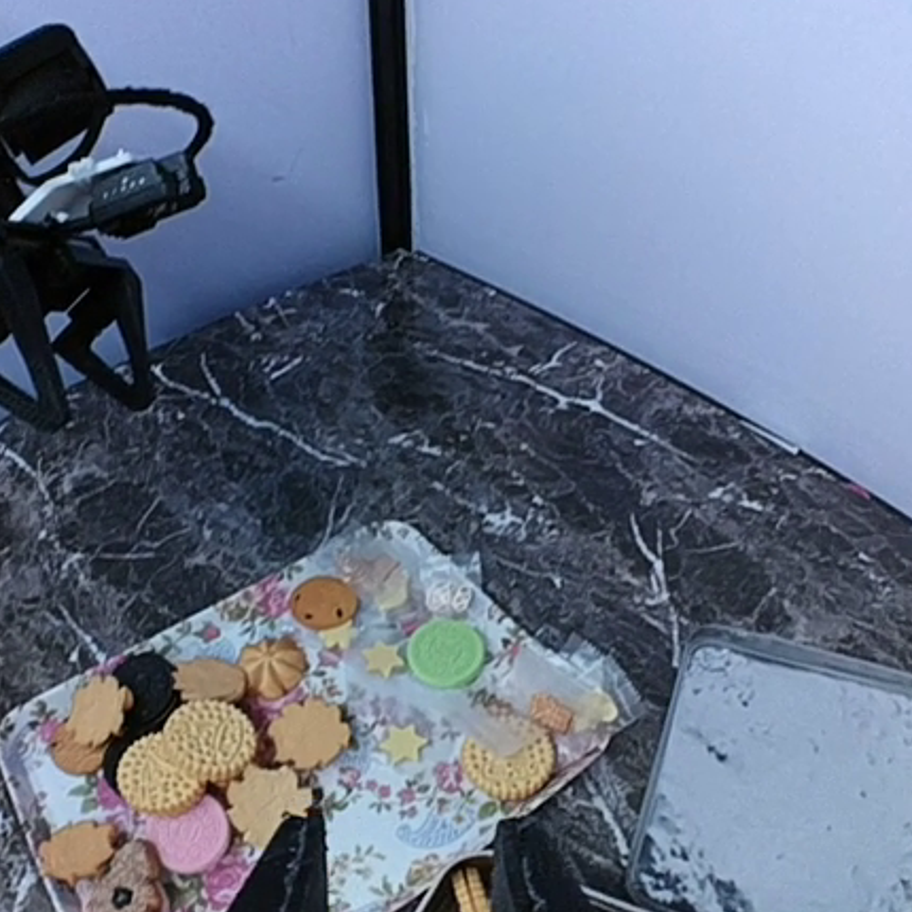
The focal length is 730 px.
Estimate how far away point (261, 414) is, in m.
0.603
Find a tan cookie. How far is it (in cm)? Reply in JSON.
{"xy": [308, 732], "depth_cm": 36.2}
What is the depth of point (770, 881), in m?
0.299
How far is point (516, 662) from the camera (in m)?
0.383
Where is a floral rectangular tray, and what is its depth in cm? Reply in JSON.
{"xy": [401, 817], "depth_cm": 34.0}
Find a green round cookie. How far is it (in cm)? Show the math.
Pixel: (444, 647)
Edges: (408, 654), (484, 654)
Span in the image = 484 − 408 = 76 px
Real span ≈ 4.4 cm
Depth = focal length × real span / span in the image = 730 × 4.4 / 76 = 42.3 cm
